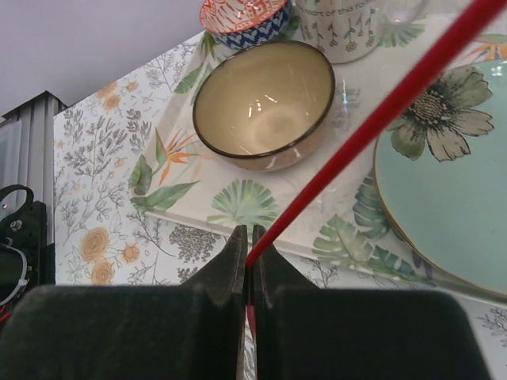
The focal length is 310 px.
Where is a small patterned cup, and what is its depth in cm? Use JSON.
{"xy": [242, 16], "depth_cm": 39.9}
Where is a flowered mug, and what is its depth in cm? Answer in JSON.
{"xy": [344, 28], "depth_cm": 29.9}
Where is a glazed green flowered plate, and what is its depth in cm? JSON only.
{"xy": [440, 156], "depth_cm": 25.8}
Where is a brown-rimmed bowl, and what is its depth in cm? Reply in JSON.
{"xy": [261, 114], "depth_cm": 31.8}
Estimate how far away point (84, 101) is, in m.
0.482
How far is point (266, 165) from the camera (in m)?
0.261
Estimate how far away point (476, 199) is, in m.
0.237
